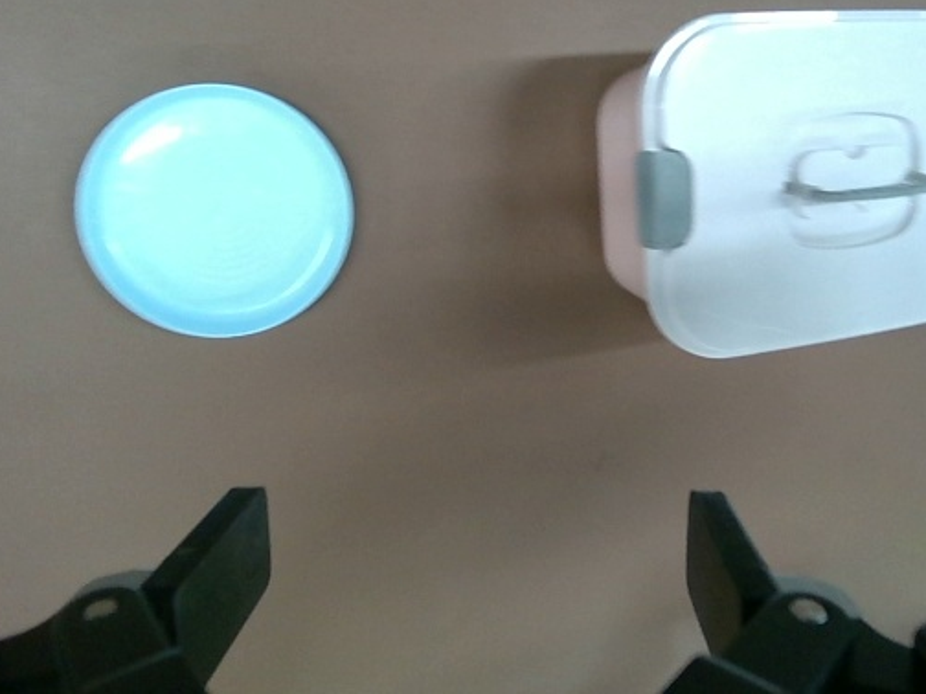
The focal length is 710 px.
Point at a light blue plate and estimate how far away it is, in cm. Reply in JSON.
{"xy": [212, 193], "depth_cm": 52.4}
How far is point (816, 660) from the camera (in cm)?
9.4
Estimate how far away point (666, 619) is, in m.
0.714
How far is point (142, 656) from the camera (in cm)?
9.1
